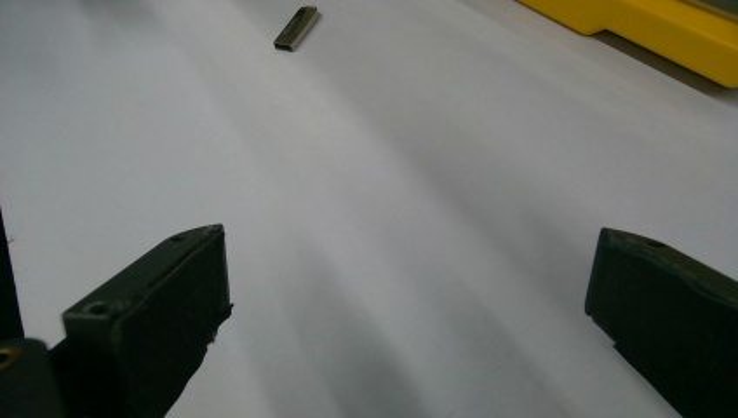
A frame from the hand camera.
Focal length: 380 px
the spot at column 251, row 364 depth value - 0.13 m
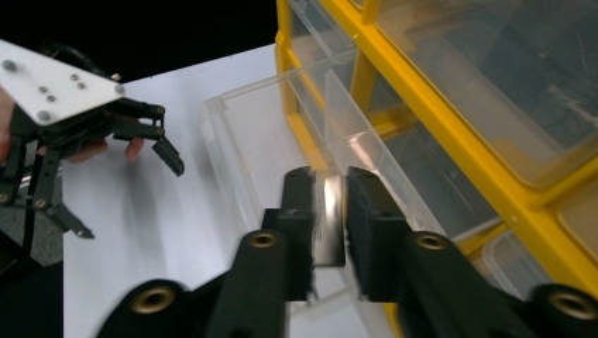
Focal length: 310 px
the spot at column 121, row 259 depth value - 0.32 m
